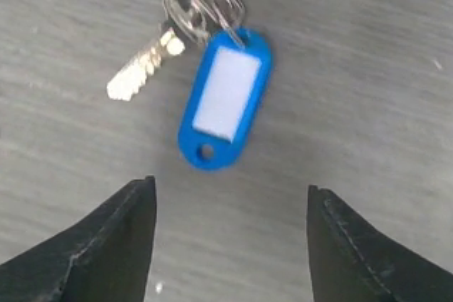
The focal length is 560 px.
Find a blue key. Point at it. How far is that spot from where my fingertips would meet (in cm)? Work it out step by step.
Where the fingertips would meet: pixel (228, 200), depth ≈ 14.9 cm
Blue key: pixel (231, 80), depth ≈ 18.1 cm
Forward = object depth - fingertip depth = 18.1 - 14.9 = 3.2 cm
Right of the fingertips ≈ 0.0 cm
Down from the fingertips ≈ -3.5 cm
Distance = √(forward² + right² + down²) = √(3.2² + 0.0² + (-3.5)²) = 4.7 cm
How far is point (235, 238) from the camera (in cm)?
19.5
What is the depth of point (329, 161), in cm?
18.7
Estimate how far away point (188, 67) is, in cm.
18.5
